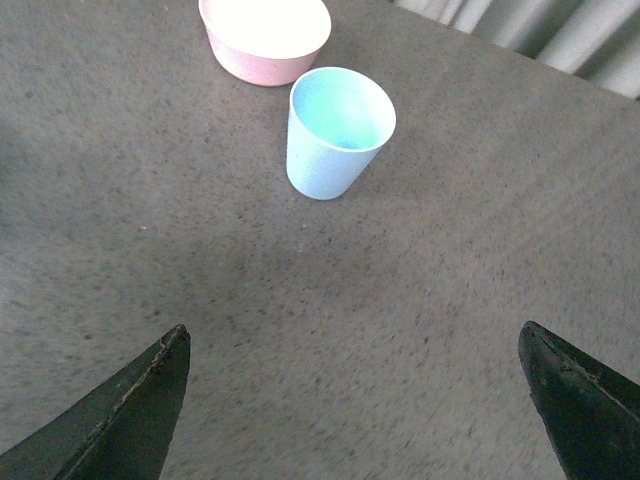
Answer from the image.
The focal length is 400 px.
Operator: Edge to edge, how wide is the cup at [341, 112]?
Robot: From the image, the width of the cup at [341, 112] is estimated at 0.071 meters.
Operator: In this picture, how far from the camera is the cup at [341, 112]?
Robot: The distance from the camera to the cup at [341, 112] is 0.320 meters.
